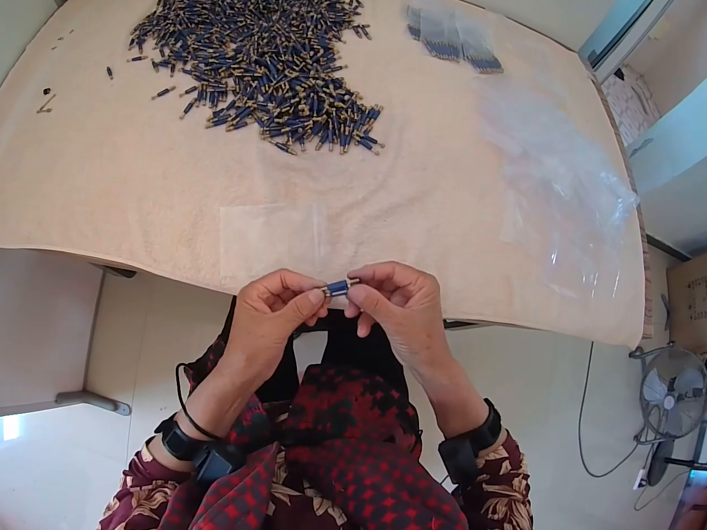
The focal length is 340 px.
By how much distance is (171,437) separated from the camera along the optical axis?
0.281m

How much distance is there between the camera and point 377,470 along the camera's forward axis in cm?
30.8

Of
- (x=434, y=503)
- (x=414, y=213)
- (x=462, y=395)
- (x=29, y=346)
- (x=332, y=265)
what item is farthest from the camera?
(x=29, y=346)

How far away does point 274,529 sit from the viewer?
0.680ft

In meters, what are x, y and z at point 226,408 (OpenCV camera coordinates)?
(-0.116, 0.139, 0.292)

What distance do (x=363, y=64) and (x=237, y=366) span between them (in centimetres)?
46.0

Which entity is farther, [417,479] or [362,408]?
[362,408]

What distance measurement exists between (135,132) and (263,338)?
0.353 m

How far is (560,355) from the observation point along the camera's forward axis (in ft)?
4.433

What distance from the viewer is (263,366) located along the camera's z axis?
0.285 metres

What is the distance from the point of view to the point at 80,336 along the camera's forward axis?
90.7 cm

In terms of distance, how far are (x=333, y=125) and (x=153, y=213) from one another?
0.252 m

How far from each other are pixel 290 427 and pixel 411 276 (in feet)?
0.854

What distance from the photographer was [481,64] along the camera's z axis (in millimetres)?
515

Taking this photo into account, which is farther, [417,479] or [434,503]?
[417,479]

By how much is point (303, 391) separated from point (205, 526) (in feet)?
1.122

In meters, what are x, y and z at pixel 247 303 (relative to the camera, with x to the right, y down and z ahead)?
(-0.096, 0.035, 0.300)

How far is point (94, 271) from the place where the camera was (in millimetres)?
972

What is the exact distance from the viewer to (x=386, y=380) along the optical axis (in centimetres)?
55.3

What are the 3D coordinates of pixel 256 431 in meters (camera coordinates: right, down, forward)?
(-0.122, 0.225, 0.409)

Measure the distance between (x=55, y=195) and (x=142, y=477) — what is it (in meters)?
0.399

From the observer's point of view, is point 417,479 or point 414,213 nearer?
point 417,479

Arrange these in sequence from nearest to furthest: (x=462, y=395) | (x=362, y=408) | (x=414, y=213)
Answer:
(x=462, y=395)
(x=414, y=213)
(x=362, y=408)
